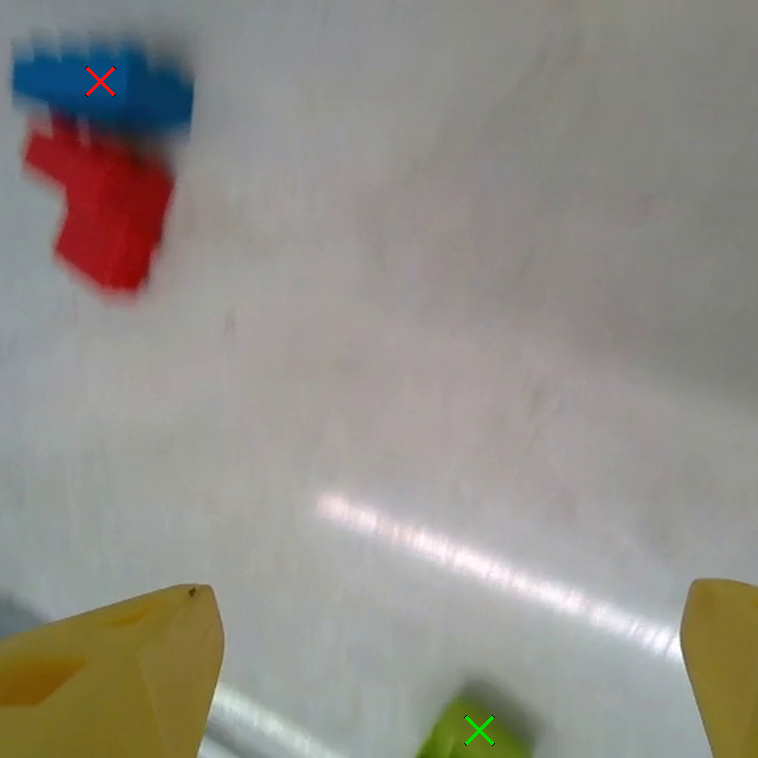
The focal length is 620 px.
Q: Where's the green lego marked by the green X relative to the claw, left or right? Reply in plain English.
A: The green lego marked by the green X? right.
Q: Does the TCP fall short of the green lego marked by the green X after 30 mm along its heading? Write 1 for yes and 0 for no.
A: 1
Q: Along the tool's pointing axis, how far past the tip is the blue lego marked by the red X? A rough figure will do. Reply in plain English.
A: That'd be 182 mm.
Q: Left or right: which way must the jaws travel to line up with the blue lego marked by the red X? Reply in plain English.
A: My answer: left.
